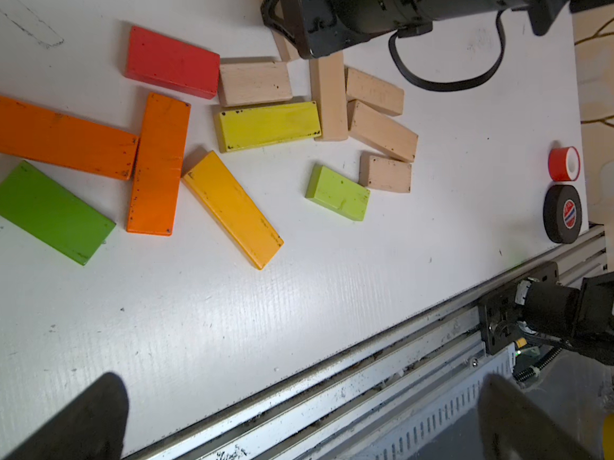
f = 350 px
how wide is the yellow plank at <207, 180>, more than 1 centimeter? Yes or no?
yes
